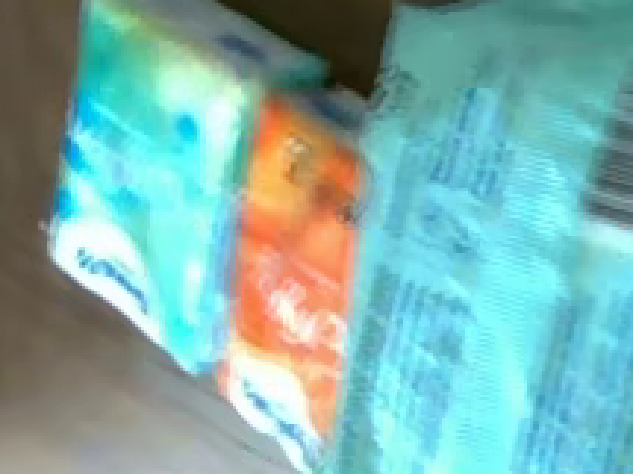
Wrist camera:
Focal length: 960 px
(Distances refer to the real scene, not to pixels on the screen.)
Prompt: How far are the spot at x=30, y=451 and the spot at x=407, y=213 from each other?
Response: Straight line: 24.0 centimeters.

Prompt: Estimate the true distance between the spot at x=560, y=207 and the spot at x=360, y=434.
Response: Estimated: 5.6 centimeters.

Prompt: Where along the depth axis is the spot at x=407, y=213, counting from the camera?
Response: 15.0 centimeters from the camera.

Prompt: what depth is the spot at x=30, y=451 at
Response: Somewhere near 35.1 centimeters.

Prompt: In this picture, how far from the camera is the spot at x=207, y=222?
Response: Roughly 20.8 centimeters from the viewpoint.

Prompt: I'd like the distance from the camera to the spot at x=239, y=372.
Response: Maybe 21.1 centimeters.

